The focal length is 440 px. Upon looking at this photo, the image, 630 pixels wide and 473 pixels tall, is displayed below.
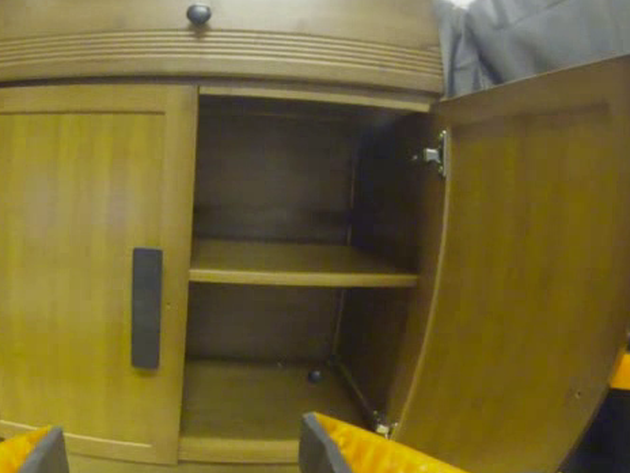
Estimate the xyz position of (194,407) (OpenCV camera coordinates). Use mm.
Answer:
(-192, 344, 692)

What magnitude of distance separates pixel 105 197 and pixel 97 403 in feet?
1.04

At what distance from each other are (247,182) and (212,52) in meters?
0.53

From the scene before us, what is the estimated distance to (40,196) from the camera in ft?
1.40

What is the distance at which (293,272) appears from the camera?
1.776 ft

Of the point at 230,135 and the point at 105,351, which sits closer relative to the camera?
the point at 105,351

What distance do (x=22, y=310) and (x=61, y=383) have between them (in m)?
0.13

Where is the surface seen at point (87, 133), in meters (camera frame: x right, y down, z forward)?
(-0.252, -0.134, 0.428)

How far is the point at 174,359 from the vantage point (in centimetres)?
49.9

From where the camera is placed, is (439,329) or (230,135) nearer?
(439,329)

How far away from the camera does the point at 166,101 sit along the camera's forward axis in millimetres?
442

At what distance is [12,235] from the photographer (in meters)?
0.42

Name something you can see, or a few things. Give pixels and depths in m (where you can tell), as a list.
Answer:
- cabinet (205,171)
- shelf (293,265): 0.579 m
- black handle (148,309): 0.473 m

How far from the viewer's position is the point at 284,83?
484 mm

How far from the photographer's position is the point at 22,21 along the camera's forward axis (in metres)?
0.39

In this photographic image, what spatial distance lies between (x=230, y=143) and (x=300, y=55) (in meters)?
0.50

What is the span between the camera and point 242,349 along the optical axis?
1.00 metres
